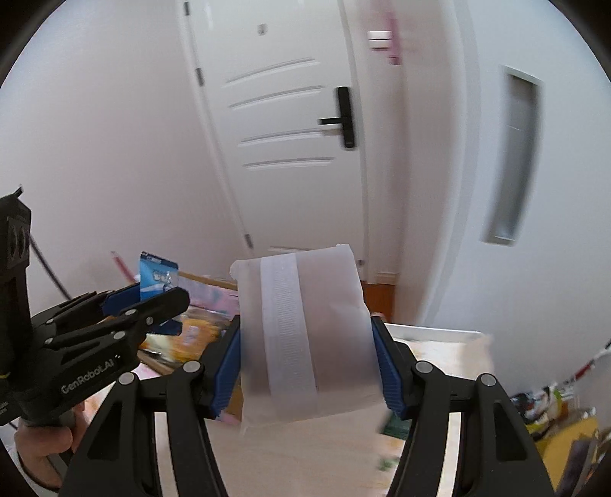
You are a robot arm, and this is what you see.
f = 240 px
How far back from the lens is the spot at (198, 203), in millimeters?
1133 mm.
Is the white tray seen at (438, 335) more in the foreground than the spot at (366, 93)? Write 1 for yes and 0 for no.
1
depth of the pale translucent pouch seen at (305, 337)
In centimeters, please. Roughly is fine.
9 cm.
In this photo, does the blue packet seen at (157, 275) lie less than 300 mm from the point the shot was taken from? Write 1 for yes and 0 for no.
1
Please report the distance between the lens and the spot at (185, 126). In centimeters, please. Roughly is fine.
92 cm.
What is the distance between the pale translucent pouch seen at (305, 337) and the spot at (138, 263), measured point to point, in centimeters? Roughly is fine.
103 cm.
